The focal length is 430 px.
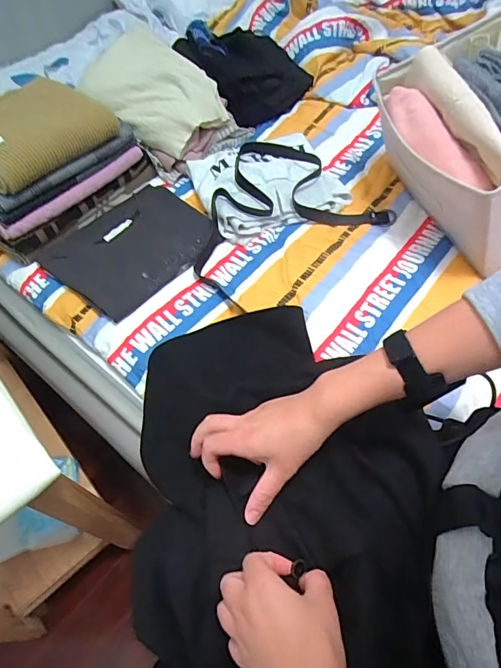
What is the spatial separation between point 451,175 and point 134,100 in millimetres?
645

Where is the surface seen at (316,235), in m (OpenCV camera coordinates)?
(0.123, -0.184, 0.810)

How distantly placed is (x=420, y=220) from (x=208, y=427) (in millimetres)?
589

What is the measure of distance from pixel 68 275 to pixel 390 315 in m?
0.55

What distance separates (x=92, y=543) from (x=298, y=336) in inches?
22.52

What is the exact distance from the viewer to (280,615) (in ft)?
1.06

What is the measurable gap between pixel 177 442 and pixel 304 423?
212 millimetres

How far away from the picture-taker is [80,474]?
0.88m

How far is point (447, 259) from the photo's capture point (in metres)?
0.75

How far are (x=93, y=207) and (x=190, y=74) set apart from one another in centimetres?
35.9

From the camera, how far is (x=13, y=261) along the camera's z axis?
0.81m

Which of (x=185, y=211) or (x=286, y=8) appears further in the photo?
(x=286, y=8)

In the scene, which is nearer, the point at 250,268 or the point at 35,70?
the point at 250,268

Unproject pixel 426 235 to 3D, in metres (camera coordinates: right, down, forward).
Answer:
(0.318, -0.177, 0.784)

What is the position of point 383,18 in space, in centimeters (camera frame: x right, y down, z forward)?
(34.2, -80.6, 111.3)

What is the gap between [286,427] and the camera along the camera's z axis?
1.397 feet

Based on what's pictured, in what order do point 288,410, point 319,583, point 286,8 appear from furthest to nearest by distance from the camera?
1. point 286,8
2. point 288,410
3. point 319,583

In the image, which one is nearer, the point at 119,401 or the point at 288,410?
the point at 288,410

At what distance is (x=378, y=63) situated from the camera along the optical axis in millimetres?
1006

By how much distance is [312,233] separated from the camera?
2.666 ft

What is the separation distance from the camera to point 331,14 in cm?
104.9

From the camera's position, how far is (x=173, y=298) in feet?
2.42

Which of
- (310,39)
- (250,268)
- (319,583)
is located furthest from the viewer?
(310,39)
